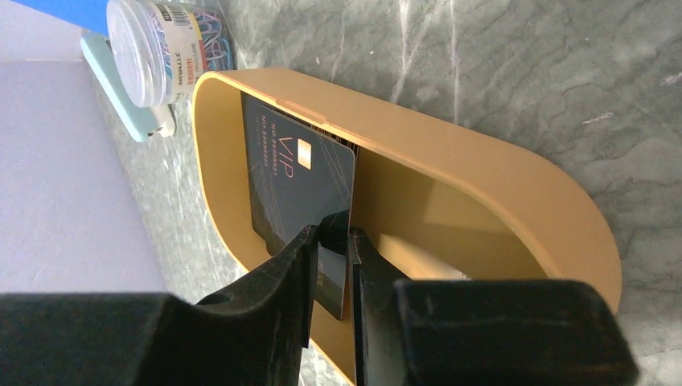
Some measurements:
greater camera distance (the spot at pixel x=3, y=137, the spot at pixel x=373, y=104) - the spot at pixel x=3, y=137
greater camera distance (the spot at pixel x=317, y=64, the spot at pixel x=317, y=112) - the spot at pixel x=317, y=64
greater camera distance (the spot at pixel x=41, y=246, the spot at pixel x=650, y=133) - the spot at pixel x=41, y=246
